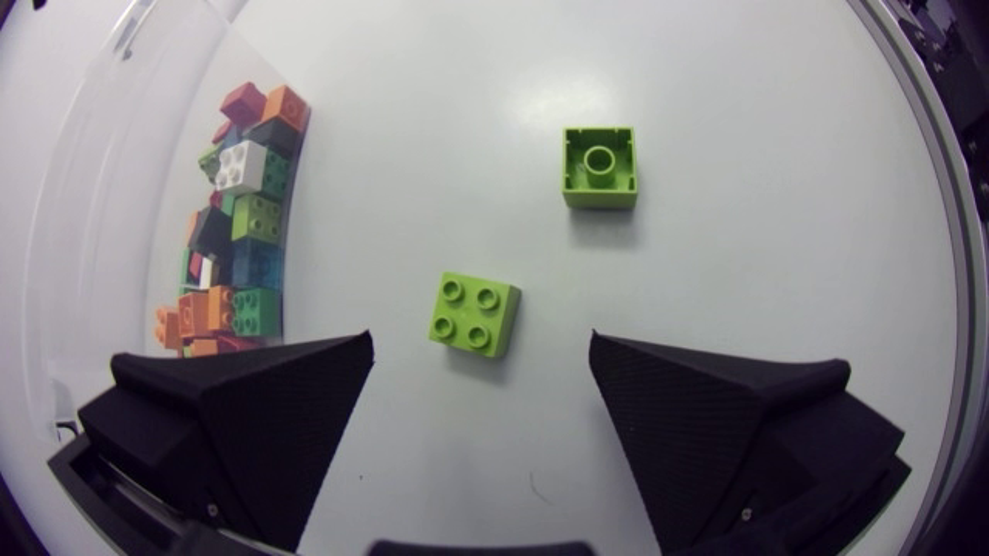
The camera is 16 cm above the work surface.
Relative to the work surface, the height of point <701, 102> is 0 cm.
